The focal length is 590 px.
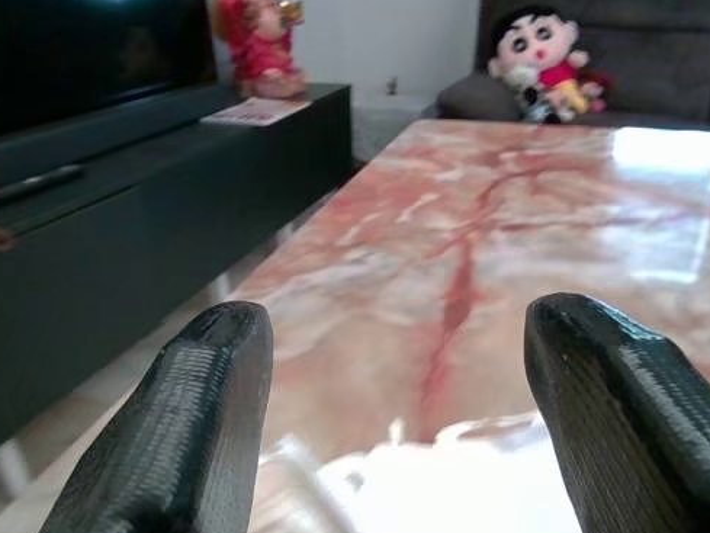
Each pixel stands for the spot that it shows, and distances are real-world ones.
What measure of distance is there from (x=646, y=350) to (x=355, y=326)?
283 mm

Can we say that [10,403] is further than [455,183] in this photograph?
Yes

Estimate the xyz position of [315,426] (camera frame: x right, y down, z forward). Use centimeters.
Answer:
(-1.8, 7.4, 27.3)

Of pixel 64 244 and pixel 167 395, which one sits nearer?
pixel 167 395

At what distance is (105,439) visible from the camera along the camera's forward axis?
0.063 meters

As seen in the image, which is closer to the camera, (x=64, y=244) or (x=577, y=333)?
(x=577, y=333)

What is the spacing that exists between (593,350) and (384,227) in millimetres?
412

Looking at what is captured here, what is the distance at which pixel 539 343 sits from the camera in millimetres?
98

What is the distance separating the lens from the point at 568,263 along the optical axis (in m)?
0.418

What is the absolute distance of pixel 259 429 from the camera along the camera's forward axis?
0.091m

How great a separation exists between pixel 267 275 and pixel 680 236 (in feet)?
1.041

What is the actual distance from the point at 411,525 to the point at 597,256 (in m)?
0.287

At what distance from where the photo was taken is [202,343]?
77mm

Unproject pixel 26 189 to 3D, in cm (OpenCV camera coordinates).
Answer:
(-56.6, -13.3, 101.8)

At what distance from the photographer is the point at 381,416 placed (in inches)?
10.97

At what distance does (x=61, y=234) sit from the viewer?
95.6cm

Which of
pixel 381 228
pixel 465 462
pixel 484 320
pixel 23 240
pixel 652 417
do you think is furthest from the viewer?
pixel 23 240

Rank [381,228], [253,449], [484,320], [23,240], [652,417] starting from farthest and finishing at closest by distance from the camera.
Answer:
[23,240] → [381,228] → [484,320] → [253,449] → [652,417]

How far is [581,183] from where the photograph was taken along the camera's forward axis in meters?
0.568

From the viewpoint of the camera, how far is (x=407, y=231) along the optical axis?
0.478 meters

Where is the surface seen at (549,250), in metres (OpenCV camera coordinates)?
(0.145, -0.012, 0.438)

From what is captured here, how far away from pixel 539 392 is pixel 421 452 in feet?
0.489

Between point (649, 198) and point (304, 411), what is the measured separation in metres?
0.405
